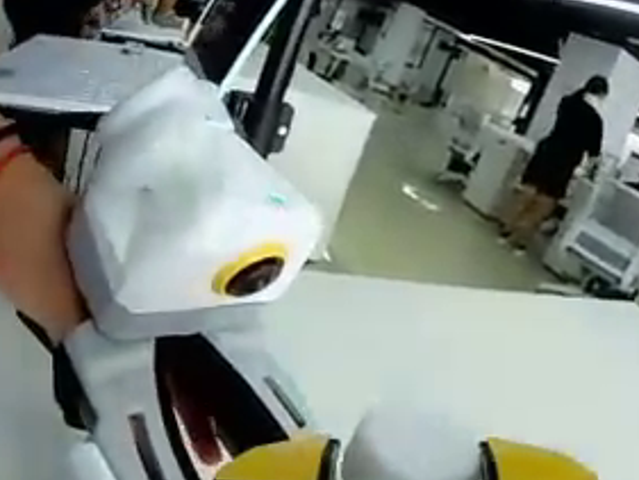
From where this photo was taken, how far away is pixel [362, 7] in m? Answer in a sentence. Seen from the camera, pixel [362, 7] lies at a depth of 5.01 m.
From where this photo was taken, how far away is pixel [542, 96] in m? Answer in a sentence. Seen from the camera, pixel [542, 96] lies at a depth of 4.66 m.
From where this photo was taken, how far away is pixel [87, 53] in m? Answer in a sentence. Seen from the camera, pixel [87, 53] lies at a depth of 0.54 m.
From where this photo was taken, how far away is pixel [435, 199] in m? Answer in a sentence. Seen from the camera, pixel [435, 199] lies at a depth of 3.95 m.
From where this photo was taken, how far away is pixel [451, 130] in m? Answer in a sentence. Seen from the camera, pixel [451, 130] lies at a depth of 4.70 m.
